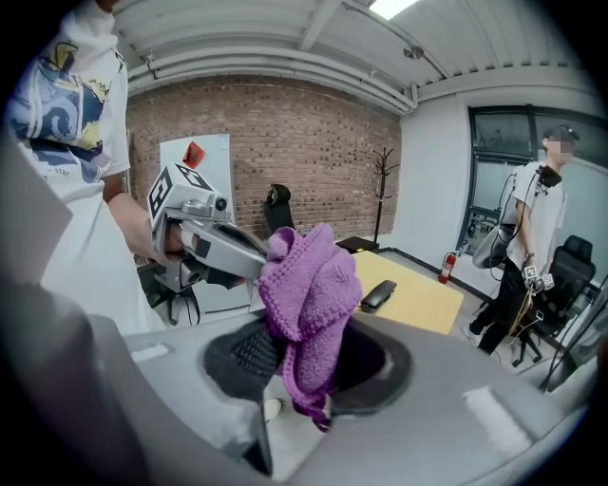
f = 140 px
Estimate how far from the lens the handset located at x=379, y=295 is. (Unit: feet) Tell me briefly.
The handset located at x=379, y=295 is at a depth of 1.3 feet.
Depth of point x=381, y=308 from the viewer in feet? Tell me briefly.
The range from the camera to point x=381, y=308 is 1.4 feet.
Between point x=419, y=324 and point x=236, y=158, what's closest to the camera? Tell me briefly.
Between point x=419, y=324 and point x=236, y=158, the one more in the foreground is point x=419, y=324.
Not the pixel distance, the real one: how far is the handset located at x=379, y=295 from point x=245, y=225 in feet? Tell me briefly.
The handset located at x=379, y=295 and point x=245, y=225 are 5.1 feet apart.
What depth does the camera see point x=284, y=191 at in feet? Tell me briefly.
Along the camera's viewing axis, point x=284, y=191 is 4.0 feet out.
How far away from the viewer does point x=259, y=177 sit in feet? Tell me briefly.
Along the camera's viewing axis, point x=259, y=177 is 4.8 feet out.
